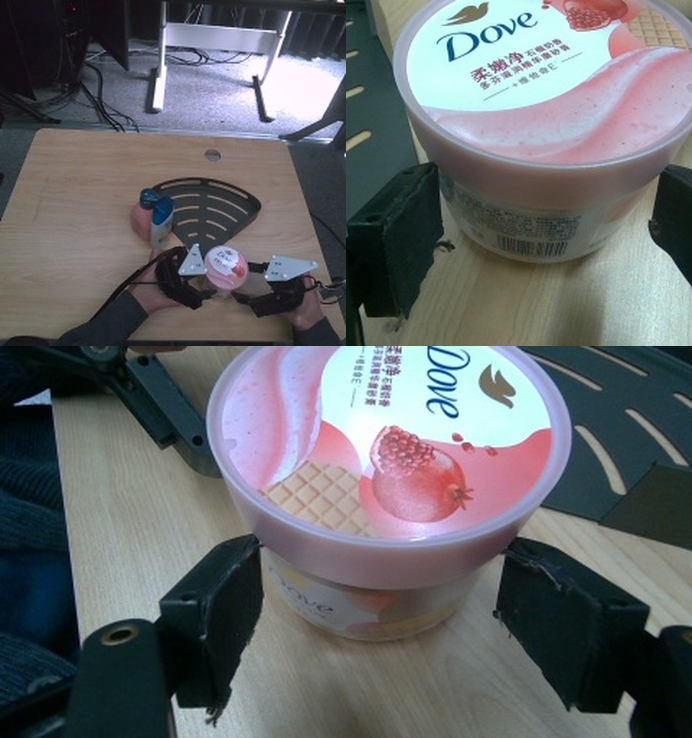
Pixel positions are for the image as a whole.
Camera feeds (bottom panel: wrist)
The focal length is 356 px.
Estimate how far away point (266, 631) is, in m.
0.144
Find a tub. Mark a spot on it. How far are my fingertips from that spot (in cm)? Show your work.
Where the fingertips would meet: pixel (373, 562), depth ≈ 11.2 cm
Tub: pixel (384, 469), depth ≈ 7.6 cm
Forward = object depth − fingertip depth = 7.6 − 11.2 = -3.6 cm
Right of the fingertips ≈ -0.1 cm
Down from the fingertips ≈ -2.2 cm
Straight-line distance = √(forward² + right² + down²) = √((-3.6)² + (-0.1)² + (-2.2)²) = 4.2 cm
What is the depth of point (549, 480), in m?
0.073
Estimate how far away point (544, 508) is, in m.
0.179
